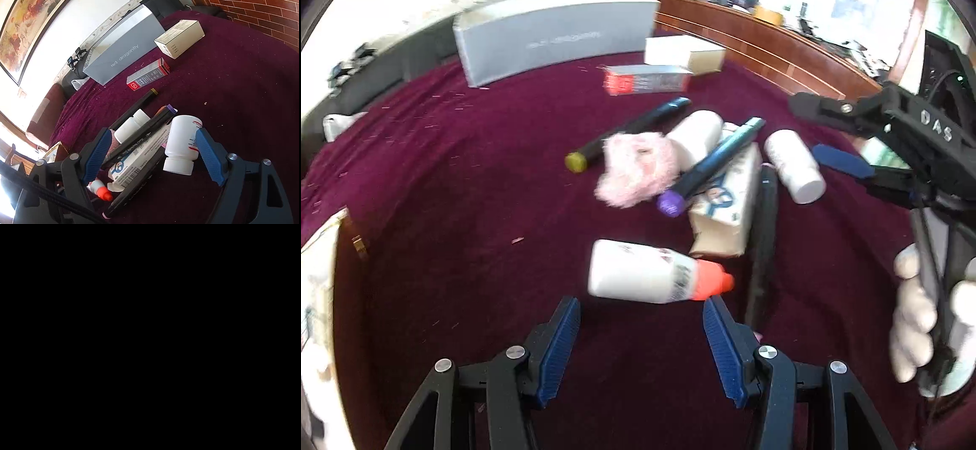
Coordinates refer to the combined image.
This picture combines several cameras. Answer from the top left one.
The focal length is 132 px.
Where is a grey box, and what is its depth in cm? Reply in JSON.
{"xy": [125, 47], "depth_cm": 36.7}
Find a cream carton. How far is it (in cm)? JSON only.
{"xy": [179, 39], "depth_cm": 26.4}
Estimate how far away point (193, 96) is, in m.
0.191
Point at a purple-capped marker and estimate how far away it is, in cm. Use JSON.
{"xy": [141, 133], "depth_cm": 16.7}
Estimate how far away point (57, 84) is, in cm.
163.6
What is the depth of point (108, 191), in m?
0.152
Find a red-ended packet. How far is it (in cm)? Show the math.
Location: (148, 77)
Endpoints: (127, 85), (167, 64)
Apparent size = sqrt((167 - 127)**2 + (85 - 64)**2) = 45 px
Physical size ~ 9.8 cm
Depth = focal length * physical size / apparent size = 132 * 9.8 / 45 = 28.7 cm
